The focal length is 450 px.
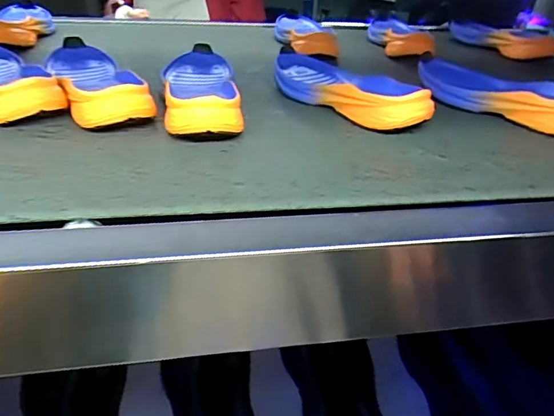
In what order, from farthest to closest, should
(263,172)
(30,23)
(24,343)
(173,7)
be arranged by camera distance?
(173,7), (30,23), (24,343), (263,172)

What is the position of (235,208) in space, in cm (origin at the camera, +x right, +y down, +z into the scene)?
(-3.2, 0.0, 34.3)

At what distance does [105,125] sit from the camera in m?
0.43

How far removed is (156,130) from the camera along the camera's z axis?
45.7 centimetres

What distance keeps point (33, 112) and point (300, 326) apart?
1.633 feet

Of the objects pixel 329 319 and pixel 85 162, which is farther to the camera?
pixel 329 319

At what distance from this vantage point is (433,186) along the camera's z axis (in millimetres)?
384

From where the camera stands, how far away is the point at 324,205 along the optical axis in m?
0.35

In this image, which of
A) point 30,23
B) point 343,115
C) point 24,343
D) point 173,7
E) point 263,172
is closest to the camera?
point 263,172

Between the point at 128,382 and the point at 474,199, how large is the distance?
54.8 centimetres

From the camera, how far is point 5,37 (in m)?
0.67

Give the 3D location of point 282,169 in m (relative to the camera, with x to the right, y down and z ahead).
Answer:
(0.005, -0.035, 0.401)

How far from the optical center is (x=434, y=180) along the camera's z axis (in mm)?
394

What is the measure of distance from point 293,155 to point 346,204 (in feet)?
0.33

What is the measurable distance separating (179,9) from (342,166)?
1093 millimetres

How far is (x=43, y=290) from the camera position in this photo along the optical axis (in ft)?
2.16

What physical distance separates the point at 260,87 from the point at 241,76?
0.168 feet

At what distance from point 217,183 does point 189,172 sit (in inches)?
1.21

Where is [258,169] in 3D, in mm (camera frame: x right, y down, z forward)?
(-17, -34, 399)

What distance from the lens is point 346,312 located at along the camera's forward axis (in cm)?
81.9

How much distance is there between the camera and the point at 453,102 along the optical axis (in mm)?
596

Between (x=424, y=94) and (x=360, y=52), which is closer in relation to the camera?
(x=424, y=94)
